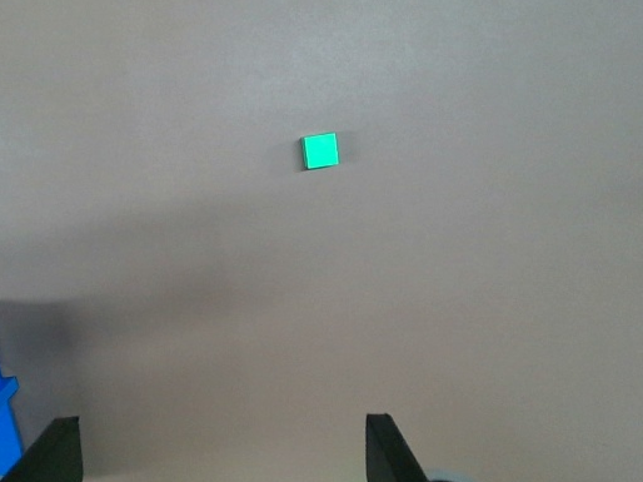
You point straight at the green cube after moving 8.8 cm to the right and 12.2 cm up.
The green cube is at a depth of 54.9 cm.
